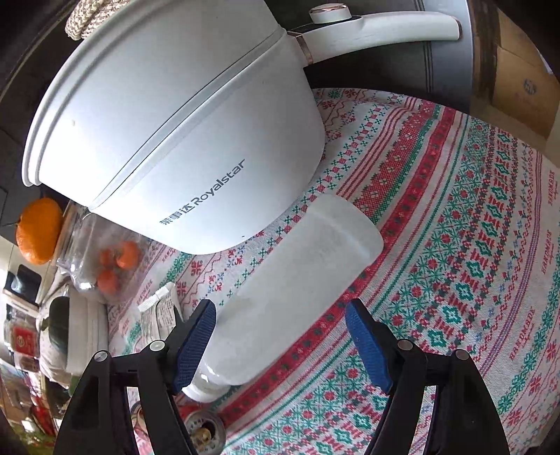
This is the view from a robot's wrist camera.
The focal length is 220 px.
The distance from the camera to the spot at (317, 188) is 176 millimeters.
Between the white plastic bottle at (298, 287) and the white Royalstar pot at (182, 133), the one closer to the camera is the white Royalstar pot.
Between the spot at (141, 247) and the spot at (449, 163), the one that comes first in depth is the spot at (449, 163).
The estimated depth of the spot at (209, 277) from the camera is 188 millimeters.
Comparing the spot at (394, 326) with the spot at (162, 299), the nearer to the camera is the spot at (394, 326).
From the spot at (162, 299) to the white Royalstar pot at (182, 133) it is 167 millimeters.
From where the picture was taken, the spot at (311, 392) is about 121 millimeters away.
